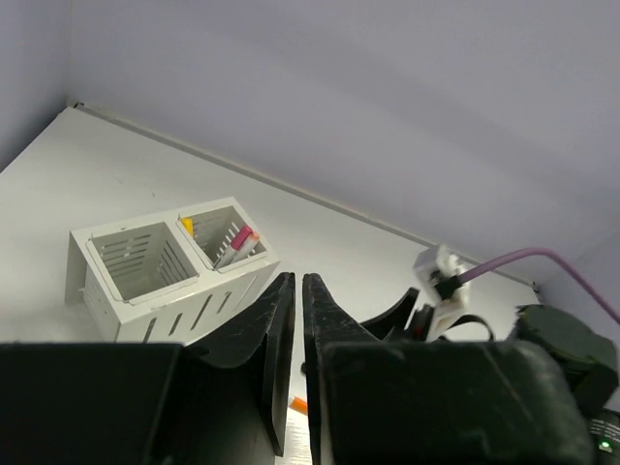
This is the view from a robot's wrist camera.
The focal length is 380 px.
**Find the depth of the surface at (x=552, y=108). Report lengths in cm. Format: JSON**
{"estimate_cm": 68.8}

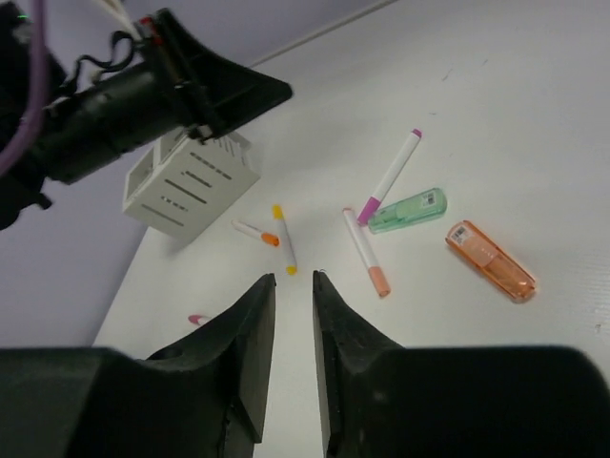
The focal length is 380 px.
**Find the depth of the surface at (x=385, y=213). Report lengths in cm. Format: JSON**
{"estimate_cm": 39.5}

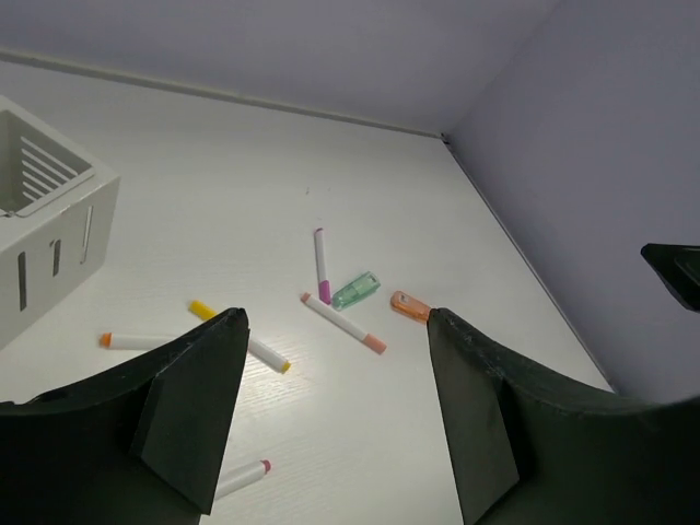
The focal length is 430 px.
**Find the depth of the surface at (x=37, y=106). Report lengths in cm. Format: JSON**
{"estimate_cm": 49.4}

